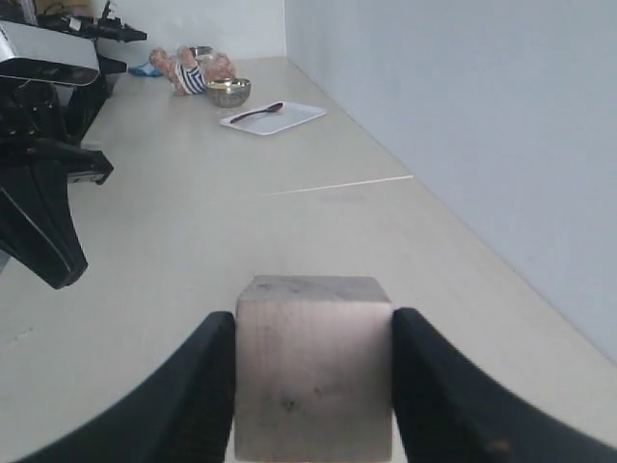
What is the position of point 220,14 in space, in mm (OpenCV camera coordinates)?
(-303, -696, 1672)

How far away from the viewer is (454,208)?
2.420 ft

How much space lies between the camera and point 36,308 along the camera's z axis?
1.976ft

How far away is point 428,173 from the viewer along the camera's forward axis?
0.804 metres

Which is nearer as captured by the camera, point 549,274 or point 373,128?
point 549,274

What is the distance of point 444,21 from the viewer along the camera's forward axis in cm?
67.9

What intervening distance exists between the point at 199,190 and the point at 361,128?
0.428 metres

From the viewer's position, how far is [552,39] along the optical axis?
0.488m

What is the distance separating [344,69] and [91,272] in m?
0.739

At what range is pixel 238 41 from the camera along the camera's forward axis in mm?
1738

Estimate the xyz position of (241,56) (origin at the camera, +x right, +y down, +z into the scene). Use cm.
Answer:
(-24.2, -58.1, 175.9)

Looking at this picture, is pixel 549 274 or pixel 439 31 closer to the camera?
pixel 549 274

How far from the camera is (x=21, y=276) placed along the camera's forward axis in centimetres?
66.2

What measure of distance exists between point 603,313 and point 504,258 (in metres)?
0.157

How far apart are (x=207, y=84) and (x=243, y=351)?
4.140ft

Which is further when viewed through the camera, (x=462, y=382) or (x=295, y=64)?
(x=295, y=64)

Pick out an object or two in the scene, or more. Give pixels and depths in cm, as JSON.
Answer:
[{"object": "bowl", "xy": [229, 92], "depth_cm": 126.5}, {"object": "tray", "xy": [280, 121], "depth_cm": 117.9}]

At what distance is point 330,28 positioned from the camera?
1.194 meters
